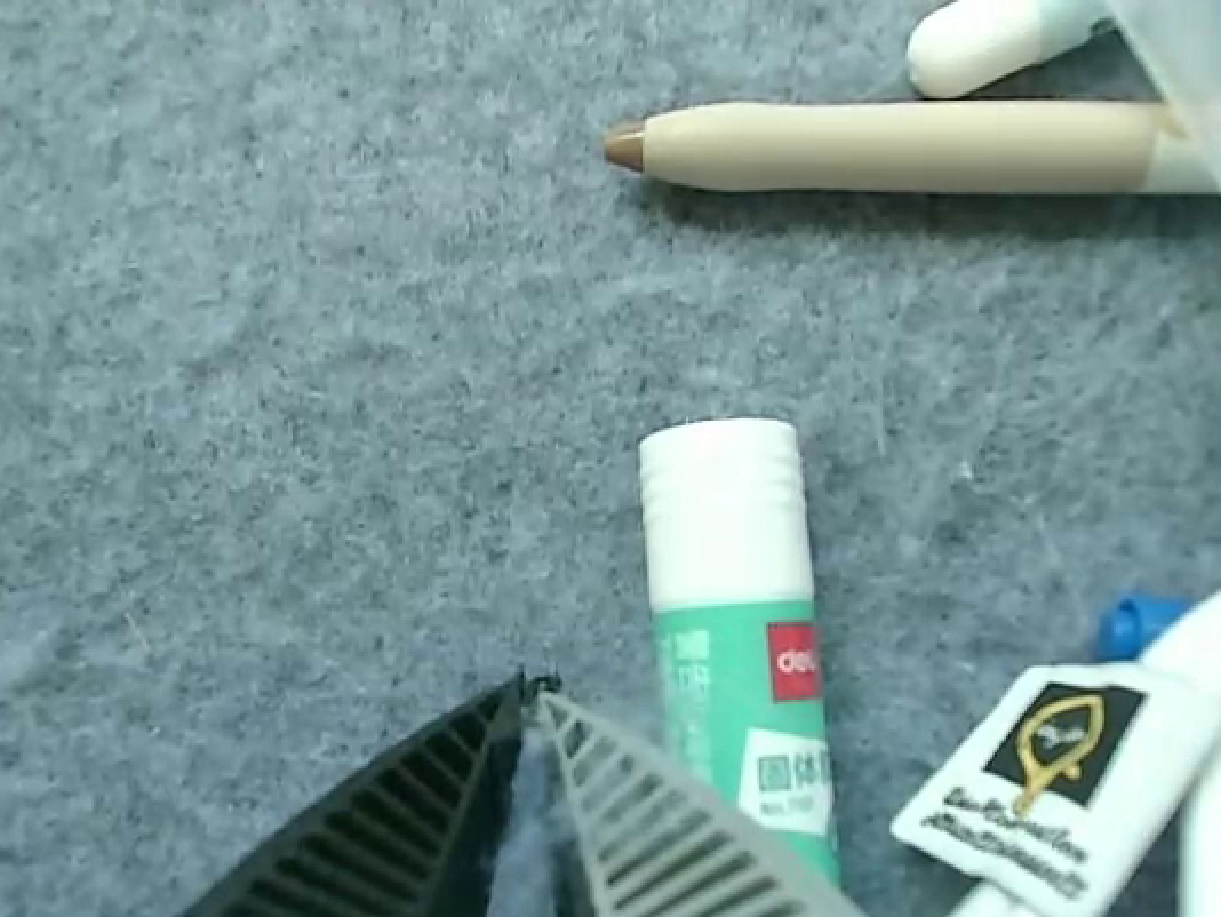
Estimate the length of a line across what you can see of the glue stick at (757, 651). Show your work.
Actual size: about 1.9 cm
Edge pixels: (656, 661), (818, 646)
Size in the image = sqrt((818 - 656)^2 + (661 - 646)^2) = 163 px
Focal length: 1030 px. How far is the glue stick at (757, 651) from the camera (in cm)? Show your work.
Distance from the camera = focal length * actual size / size in the image = 1030 * 1.9 / 163 = 12.0 cm
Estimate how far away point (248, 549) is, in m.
0.147
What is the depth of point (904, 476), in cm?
13.3
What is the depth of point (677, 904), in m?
0.085
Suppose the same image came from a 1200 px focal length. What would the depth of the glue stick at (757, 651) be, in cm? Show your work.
Distance from the camera = focal length * actual size / size in the image = 1200 * 1.9 / 163 = 14.0 cm
